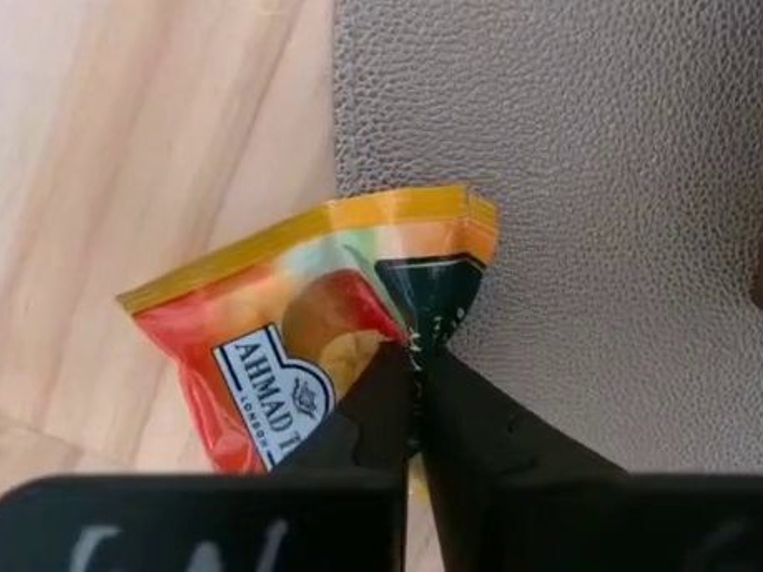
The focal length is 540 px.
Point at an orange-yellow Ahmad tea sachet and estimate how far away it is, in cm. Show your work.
Position in the image: (273, 316)
Edge pixels: (183, 388), (494, 212)
Size in the image = √((494 - 183)² + (388 - 212)²) = 357 px
Physical size ≈ 6.6 cm
Distance from the camera = focal length · physical size / size in the image = 540 · 6.6 / 357 = 10.0 cm
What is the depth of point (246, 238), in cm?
9.8
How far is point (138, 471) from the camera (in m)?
0.114
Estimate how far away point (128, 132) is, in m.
0.094
